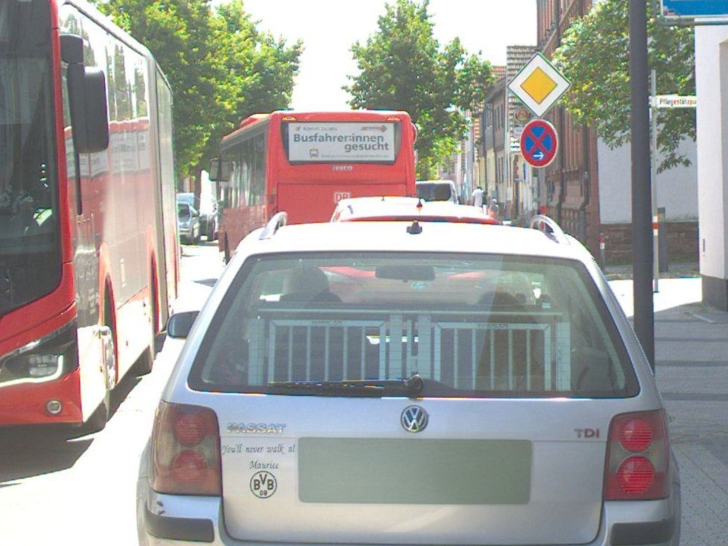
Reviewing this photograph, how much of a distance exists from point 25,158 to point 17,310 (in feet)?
4.71

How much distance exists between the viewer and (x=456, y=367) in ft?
25.0

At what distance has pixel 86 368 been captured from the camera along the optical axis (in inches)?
575

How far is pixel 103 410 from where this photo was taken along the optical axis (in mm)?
14890

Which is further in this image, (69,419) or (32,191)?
(32,191)

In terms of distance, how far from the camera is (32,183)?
51.0ft

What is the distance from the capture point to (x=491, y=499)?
7.39 metres

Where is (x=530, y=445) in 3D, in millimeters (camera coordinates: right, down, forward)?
(479, 496, 7320)

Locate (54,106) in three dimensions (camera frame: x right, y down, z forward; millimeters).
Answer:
(-1790, -959, 14775)

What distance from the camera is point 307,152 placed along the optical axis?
41834 mm

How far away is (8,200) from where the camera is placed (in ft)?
51.4

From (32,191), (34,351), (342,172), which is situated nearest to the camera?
(34,351)

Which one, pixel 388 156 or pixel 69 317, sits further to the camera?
pixel 388 156

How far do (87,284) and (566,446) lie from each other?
7670mm

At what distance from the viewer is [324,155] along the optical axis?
41.9m

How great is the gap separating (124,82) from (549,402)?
7846 millimetres

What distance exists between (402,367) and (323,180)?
113 ft

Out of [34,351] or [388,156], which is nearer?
[34,351]

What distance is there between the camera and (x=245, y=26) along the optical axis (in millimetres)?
78199

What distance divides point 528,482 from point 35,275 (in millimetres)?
7804

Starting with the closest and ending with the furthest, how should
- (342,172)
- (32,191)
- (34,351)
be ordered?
(34,351), (32,191), (342,172)

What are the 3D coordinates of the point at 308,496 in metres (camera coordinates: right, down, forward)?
(-0.16, 0.64, 7.31)

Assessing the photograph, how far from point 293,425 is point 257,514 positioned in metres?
0.28
